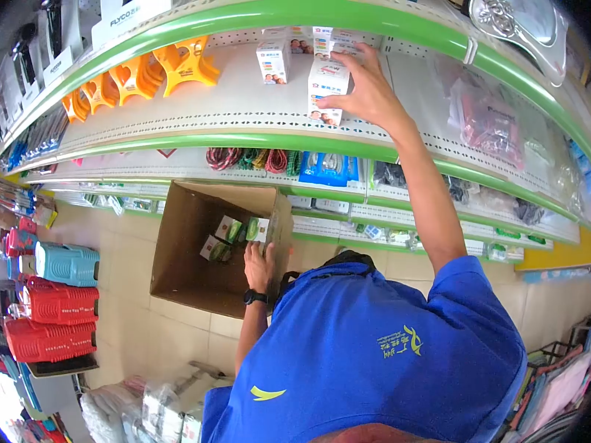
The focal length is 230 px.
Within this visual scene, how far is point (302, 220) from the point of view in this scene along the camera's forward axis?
4.842ft

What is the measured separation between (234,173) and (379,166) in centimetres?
49.8

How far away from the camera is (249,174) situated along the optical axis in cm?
77.0

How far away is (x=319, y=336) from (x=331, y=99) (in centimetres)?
35.2

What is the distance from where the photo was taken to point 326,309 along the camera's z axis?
0.34 meters

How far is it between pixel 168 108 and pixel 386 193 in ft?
2.36

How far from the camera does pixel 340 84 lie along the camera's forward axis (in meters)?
0.30

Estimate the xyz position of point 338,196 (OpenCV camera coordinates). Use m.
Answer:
(0.144, -0.083, 0.743)

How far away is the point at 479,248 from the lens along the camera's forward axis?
1.48 m

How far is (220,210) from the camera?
1025mm

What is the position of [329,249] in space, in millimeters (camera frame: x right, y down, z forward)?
(252, 208, 1668)

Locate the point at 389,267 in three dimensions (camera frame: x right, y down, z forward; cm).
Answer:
(73.0, 35.1, 163.4)

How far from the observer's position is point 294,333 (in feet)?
1.01

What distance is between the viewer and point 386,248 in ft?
5.17

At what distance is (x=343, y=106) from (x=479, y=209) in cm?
83.1

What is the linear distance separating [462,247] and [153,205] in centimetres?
209.4

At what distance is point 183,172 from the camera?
800 millimetres
